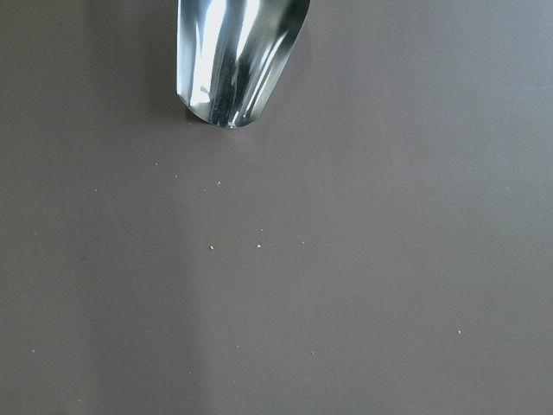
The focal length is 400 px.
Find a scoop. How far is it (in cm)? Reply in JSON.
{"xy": [234, 52], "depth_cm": 30.7}
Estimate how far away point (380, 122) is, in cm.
33.7
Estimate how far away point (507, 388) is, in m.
0.35
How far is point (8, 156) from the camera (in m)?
0.33
